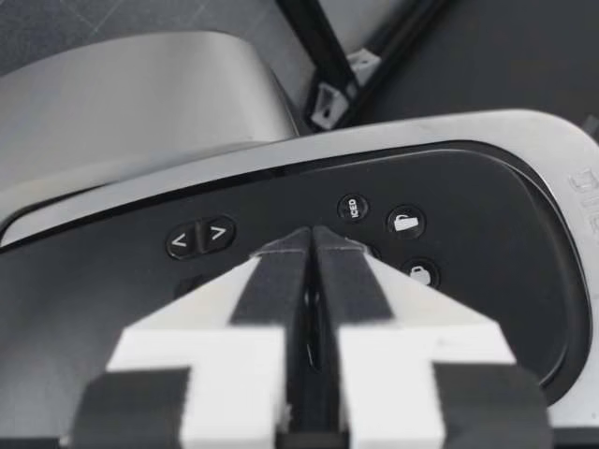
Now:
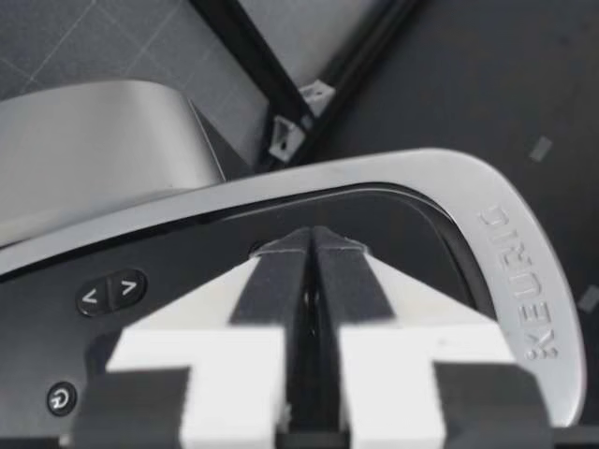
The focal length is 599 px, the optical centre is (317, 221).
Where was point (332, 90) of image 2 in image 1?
[378, 59]
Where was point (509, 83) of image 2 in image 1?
[560, 59]
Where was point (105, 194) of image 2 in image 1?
[188, 142]
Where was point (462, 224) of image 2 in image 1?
[552, 187]
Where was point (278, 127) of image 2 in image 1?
[322, 94]
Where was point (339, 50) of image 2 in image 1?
[386, 18]
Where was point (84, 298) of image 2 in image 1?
[174, 242]
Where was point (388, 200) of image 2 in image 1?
[479, 159]
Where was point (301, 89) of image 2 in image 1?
[348, 56]
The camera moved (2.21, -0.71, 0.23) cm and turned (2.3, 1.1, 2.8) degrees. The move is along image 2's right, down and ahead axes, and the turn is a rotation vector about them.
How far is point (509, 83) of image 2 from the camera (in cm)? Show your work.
In image 1: (560, 59)
Lens distortion: small
Without the rotation = (560, 59) rotated by (-2.3, -1.1, -2.8) degrees = (537, 74)
Disparity in x = 537 - 509 = 28 px
Pixels from centre = 537 - 317 = 220 px
Depth = (focal length * move right - pixels from centre * move ahead) / disparity = (599 * 2.21 - 220 * 0.23) / 28 = (1323.79 - 50.6) / 28 = 1273.19 / 28 = 45.5 cm
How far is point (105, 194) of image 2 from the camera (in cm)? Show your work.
In image 1: (188, 142)
Lens distortion: small
Without the rotation = (188, 142) rotated by (-2.3, -1.1, -2.8) degrees = (173, 173)
Disparity in x = 173 - 105 = 68 px
Pixels from centre = 173 - 317 = -144 px
Depth = (focal length * move right - pixels from centre * move ahead) / disparity = (599 * 2.21 - (-144) * 0.23) / 68 = (1323.79 - (-33.12)) / 68 = 1356.91 / 68 = 20.0 cm
